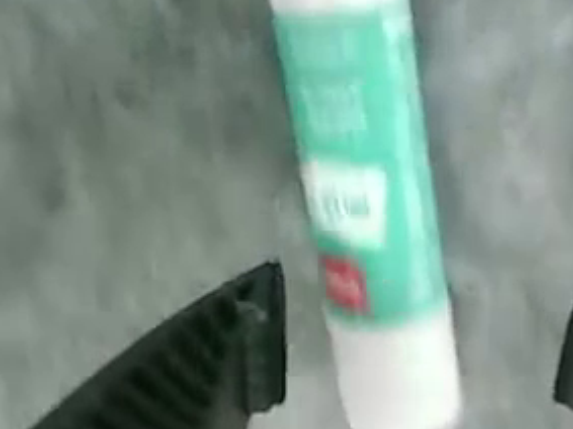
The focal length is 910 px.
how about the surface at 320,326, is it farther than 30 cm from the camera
no

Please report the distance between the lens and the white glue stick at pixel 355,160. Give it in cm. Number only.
13.1

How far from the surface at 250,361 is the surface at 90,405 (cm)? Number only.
2.4

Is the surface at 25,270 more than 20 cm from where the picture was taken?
no

